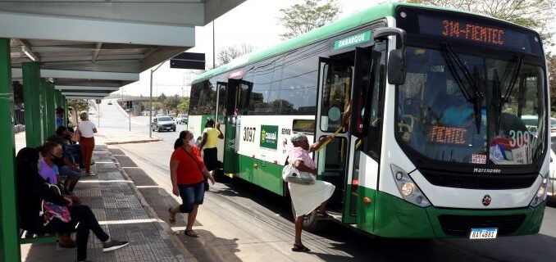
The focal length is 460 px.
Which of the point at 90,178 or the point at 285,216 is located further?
the point at 90,178

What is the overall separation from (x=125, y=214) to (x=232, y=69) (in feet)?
15.9

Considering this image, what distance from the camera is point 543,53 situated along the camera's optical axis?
5.71 metres

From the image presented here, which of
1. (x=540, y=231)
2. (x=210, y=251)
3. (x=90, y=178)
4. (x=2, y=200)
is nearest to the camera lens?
(x=2, y=200)

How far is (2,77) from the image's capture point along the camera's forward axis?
14.1 ft

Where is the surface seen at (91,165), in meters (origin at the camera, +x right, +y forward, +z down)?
(-5.67, 13.95, 1.06)

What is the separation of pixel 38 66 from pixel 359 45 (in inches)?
247

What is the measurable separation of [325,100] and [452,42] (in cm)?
193

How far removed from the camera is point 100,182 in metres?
10.7

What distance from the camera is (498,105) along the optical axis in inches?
207

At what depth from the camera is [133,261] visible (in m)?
5.07

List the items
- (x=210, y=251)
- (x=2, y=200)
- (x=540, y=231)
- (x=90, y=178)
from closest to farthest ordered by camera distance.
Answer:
(x=2, y=200)
(x=210, y=251)
(x=540, y=231)
(x=90, y=178)

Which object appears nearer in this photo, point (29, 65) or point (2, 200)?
point (2, 200)

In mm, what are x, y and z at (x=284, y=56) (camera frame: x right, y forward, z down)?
(124, 8141, -1331)

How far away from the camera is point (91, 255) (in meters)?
5.26

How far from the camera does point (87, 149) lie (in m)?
11.8

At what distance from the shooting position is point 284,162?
25.8 feet

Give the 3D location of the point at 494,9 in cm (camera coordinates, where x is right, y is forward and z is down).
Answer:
(957, 2033, -539)

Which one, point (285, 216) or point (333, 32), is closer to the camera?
point (333, 32)

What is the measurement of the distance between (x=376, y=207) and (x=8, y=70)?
13.3ft

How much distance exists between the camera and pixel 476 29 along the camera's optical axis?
5.38 meters

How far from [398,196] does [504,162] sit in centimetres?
135

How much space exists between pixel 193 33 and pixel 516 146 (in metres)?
4.01
